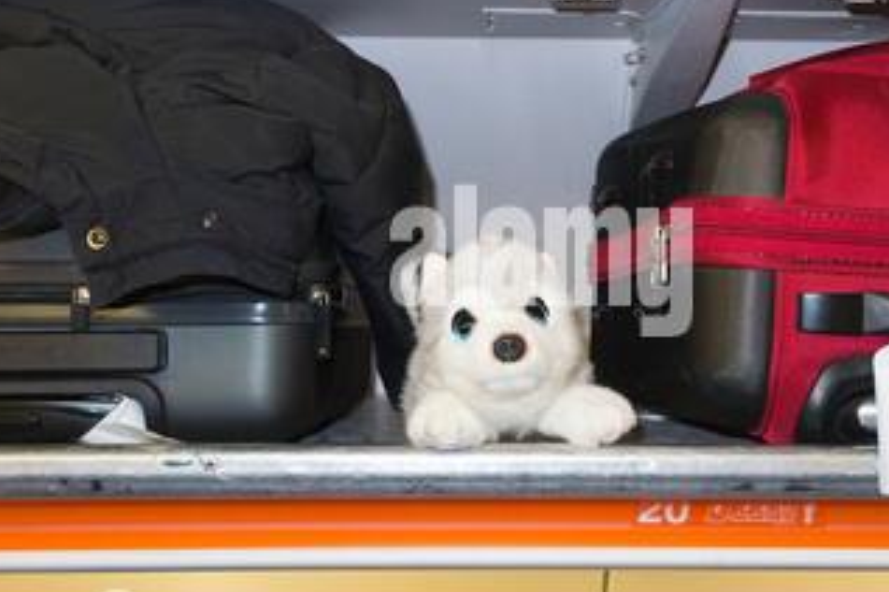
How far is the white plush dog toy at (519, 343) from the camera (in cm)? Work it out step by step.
Edge pixels: (402, 411), (636, 411)
True size ≈ 14.5 cm
Size in the image = 636 - 402 = 234 px
Focal length ≈ 990 px
Depth = focal length × true size / size in the image = 990 × 14.5 / 234 = 61.3 cm
